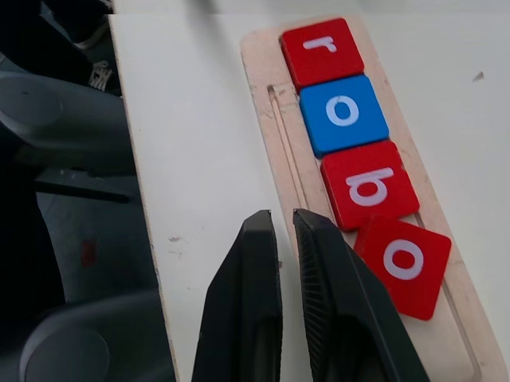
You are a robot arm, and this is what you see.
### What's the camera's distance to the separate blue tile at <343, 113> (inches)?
5.3 in.

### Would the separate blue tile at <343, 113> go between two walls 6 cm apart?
Yes

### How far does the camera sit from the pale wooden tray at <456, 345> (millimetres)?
The pale wooden tray at <456, 345> sits about 118 mm away.

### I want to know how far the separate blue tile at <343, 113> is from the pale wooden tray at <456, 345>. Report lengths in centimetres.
They're about 10.1 cm apart.

